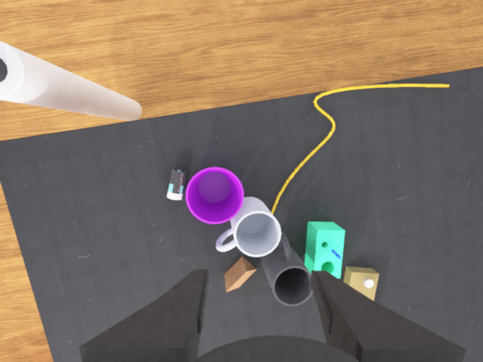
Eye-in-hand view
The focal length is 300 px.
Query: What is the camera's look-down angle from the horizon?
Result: about 80 degrees
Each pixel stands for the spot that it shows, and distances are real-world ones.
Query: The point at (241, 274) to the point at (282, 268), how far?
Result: about 82 mm
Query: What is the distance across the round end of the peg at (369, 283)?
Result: about 16 mm
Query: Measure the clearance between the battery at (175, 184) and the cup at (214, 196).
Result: about 19 mm
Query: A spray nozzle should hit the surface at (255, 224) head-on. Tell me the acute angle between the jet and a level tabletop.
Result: about 90 degrees
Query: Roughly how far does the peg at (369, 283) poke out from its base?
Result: about 10 mm
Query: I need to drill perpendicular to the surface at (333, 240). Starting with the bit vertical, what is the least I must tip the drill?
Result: about 0 degrees
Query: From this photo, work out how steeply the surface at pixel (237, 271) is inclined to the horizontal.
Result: about 90 degrees
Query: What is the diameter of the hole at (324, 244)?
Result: about 12 mm
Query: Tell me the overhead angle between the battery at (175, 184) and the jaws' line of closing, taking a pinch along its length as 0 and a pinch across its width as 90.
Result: about 78 degrees
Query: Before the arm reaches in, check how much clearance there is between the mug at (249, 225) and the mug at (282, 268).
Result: about 13 mm
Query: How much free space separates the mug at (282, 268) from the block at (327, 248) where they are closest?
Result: about 20 mm
